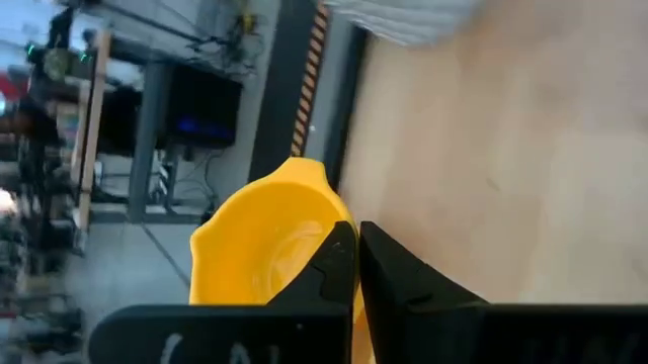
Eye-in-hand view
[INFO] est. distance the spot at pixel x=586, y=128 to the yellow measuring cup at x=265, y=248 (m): 0.2
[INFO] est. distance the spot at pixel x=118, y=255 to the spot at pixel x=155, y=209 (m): 2.3
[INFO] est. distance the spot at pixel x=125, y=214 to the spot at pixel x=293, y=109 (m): 1.4
